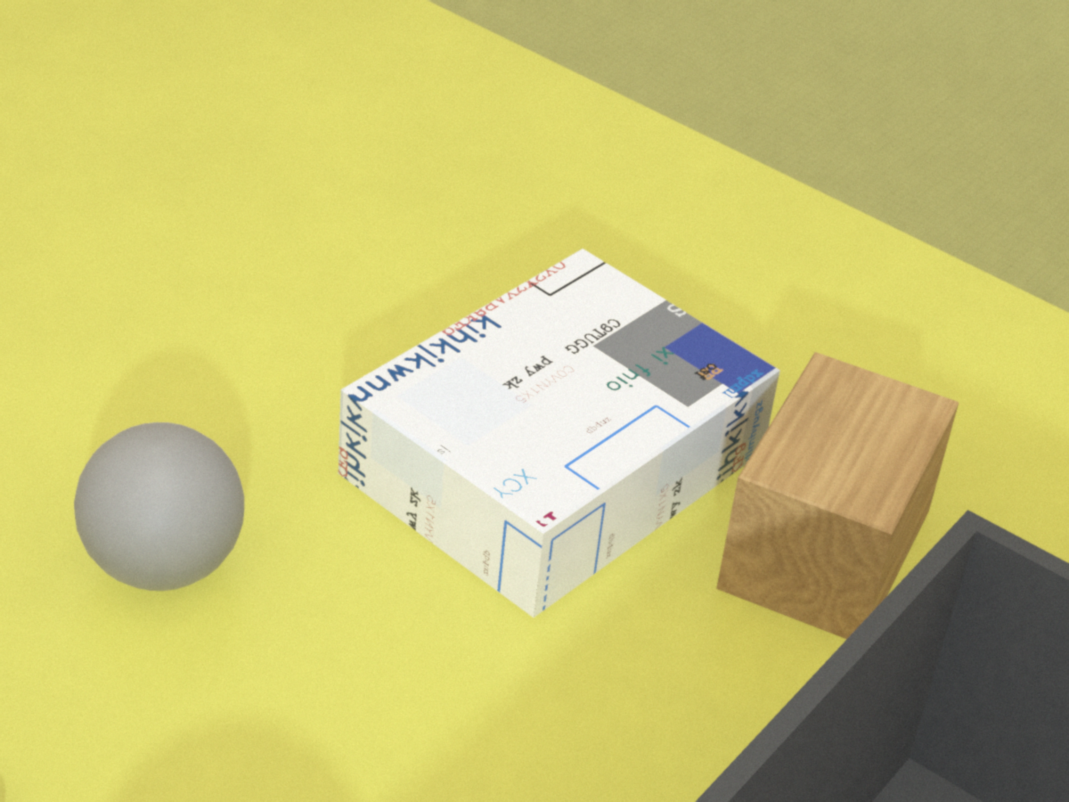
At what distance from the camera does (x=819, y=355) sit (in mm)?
547

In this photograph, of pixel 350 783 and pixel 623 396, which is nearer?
pixel 350 783

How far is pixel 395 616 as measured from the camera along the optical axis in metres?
0.519

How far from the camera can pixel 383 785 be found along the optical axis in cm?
47.9

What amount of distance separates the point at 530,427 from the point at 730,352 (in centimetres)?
6.2

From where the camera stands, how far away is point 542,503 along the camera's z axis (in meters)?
0.509

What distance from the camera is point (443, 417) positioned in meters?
0.530

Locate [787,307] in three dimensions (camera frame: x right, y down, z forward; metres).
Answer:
(0.073, -0.027, 0.624)

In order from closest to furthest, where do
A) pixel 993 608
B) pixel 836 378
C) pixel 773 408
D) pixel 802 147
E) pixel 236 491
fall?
pixel 993 608 < pixel 236 491 < pixel 836 378 < pixel 773 408 < pixel 802 147

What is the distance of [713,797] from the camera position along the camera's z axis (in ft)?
1.272

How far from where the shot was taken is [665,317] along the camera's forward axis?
22.34 inches

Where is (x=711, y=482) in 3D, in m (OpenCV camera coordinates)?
(0.046, 0.021, 0.559)

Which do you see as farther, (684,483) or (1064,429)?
(1064,429)

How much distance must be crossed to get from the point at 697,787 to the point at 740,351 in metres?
0.125

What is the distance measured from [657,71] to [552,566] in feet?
5.244

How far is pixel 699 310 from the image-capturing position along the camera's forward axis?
62.0 centimetres

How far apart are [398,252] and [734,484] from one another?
0.130 m
